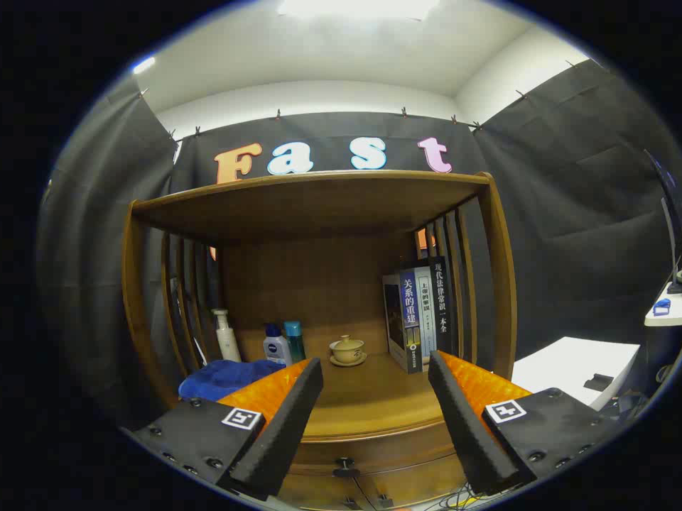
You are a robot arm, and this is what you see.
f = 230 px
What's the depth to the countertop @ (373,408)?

280 mm

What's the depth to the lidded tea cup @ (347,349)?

455 mm

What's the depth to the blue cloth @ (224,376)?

316 mm

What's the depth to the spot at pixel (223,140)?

1011 mm

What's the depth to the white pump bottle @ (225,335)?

448 mm

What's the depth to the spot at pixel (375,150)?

1068 mm

